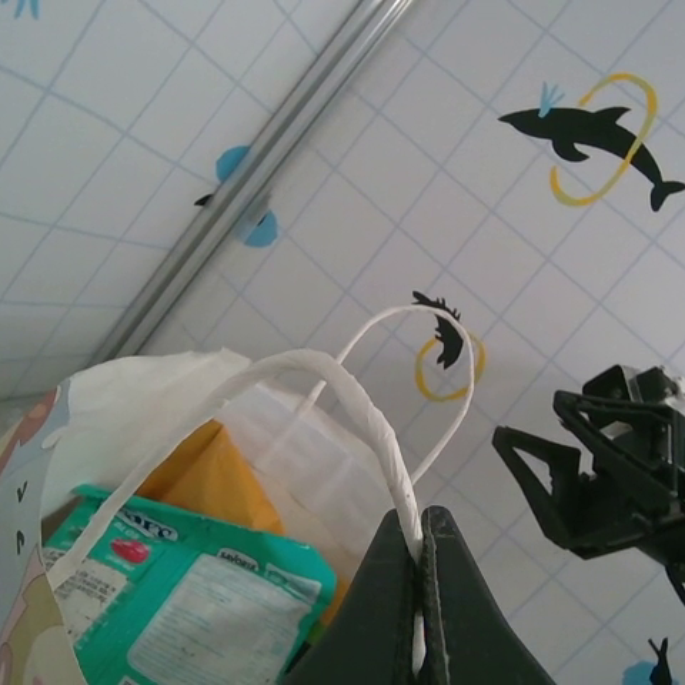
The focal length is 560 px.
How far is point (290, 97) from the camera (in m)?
0.568
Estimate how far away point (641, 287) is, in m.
0.536
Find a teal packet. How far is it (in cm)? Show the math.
Location: (184, 598)
Edge pixels: (70, 578), (301, 641)
Span in the image = sqrt((301 - 70)^2 + (641 - 578)^2) = 239 px
Physical span ≈ 10.2 cm
Distance = focal length * physical span / span in the image = 560 * 10.2 / 239 = 23.9 cm
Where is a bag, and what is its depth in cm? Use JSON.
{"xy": [104, 428], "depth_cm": 24.5}
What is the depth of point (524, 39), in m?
0.547
